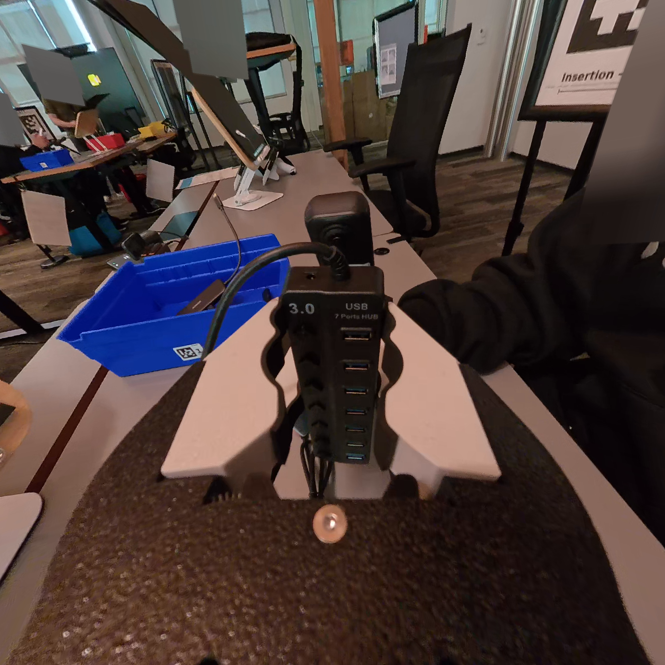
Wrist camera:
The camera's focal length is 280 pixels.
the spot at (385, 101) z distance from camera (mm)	4318
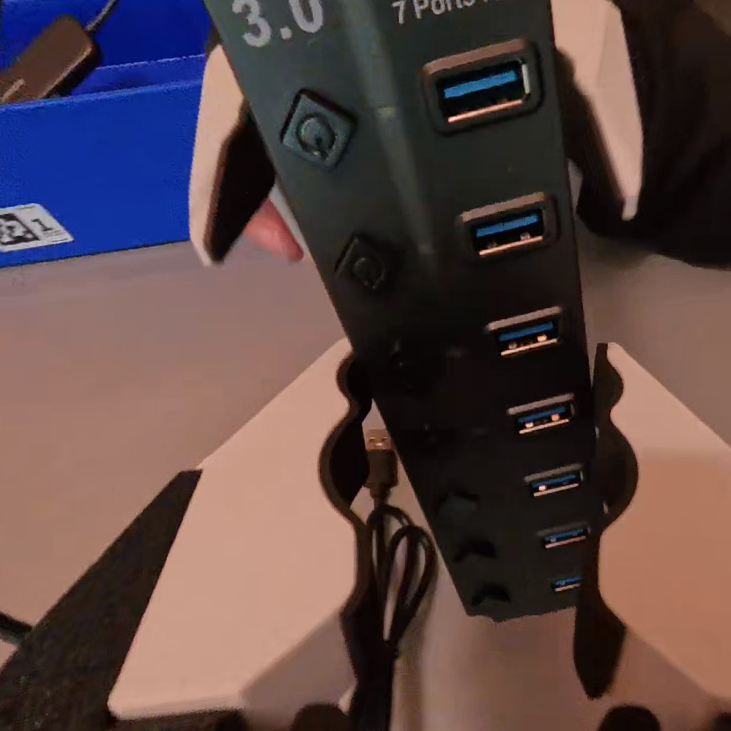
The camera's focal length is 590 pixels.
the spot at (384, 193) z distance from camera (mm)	99
